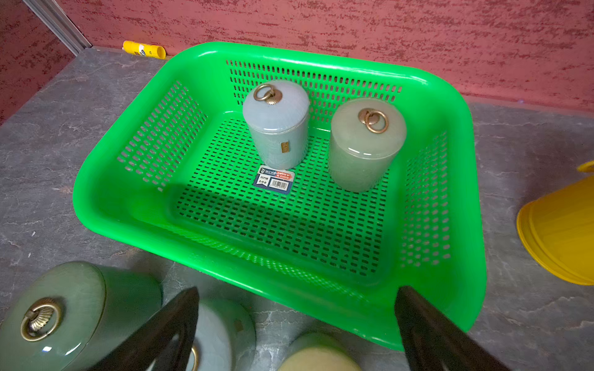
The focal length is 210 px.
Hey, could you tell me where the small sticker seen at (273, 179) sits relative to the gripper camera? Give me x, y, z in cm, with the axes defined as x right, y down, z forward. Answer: (-2.8, -0.3, 30.2)
